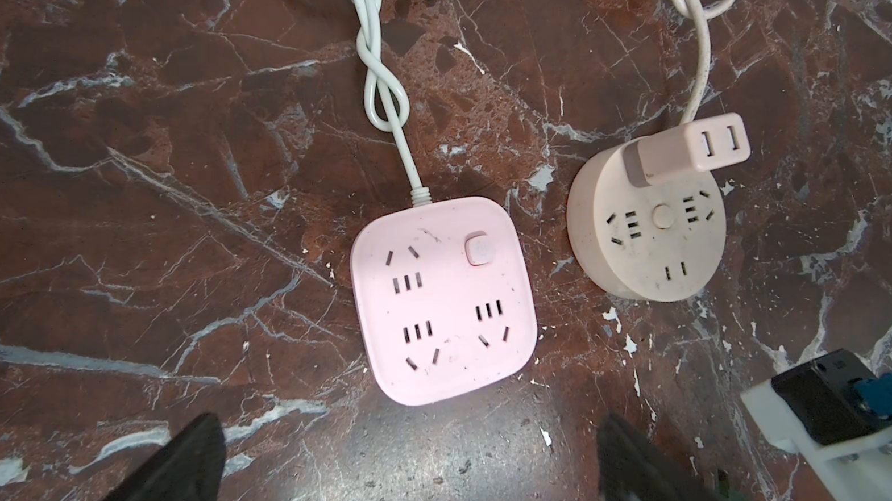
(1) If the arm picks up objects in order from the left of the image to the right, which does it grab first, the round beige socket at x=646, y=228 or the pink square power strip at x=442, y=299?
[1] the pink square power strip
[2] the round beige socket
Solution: [1]
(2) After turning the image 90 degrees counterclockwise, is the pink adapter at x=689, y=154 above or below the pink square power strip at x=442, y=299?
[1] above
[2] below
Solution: [1]
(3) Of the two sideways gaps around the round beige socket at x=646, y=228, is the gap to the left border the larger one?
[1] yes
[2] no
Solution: [1]
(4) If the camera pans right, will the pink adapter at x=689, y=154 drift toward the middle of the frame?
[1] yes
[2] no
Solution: [1]
